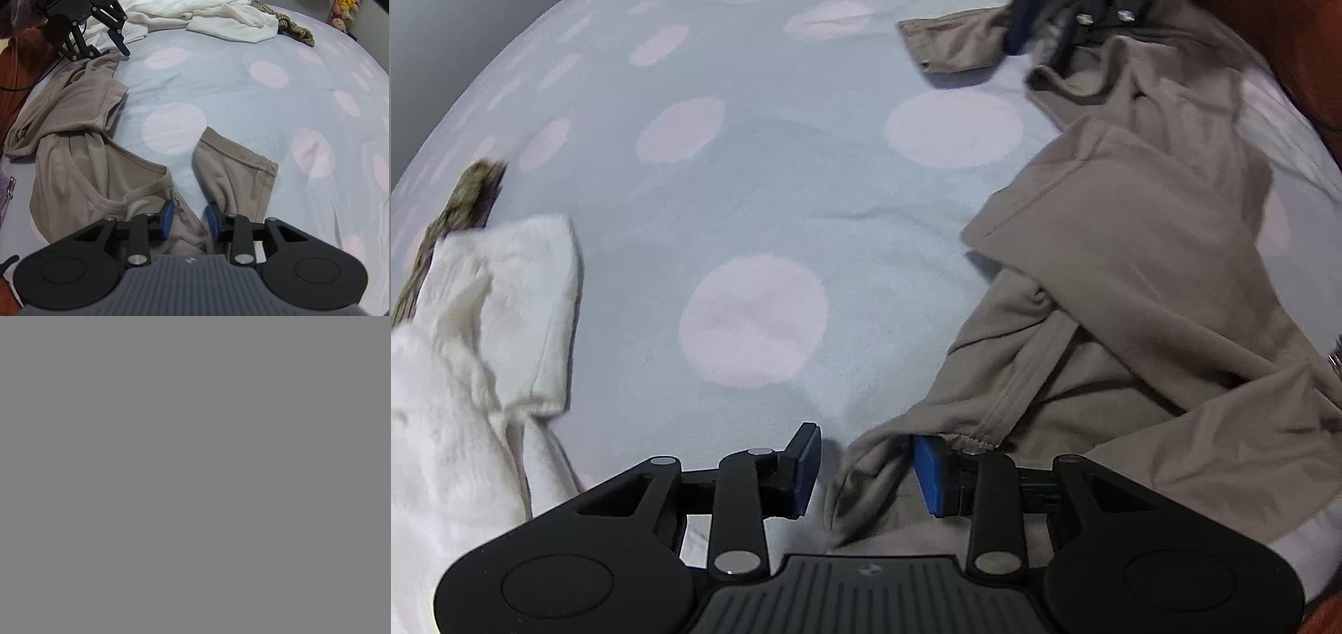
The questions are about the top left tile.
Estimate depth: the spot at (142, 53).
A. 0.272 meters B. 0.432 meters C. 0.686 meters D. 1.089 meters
A

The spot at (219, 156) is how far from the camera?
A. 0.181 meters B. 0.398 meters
A

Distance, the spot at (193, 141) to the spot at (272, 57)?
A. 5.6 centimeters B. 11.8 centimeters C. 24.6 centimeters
C

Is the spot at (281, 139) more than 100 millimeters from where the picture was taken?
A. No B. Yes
B

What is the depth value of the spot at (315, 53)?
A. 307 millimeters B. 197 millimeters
A

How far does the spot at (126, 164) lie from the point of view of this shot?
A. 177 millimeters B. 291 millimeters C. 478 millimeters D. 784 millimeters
A

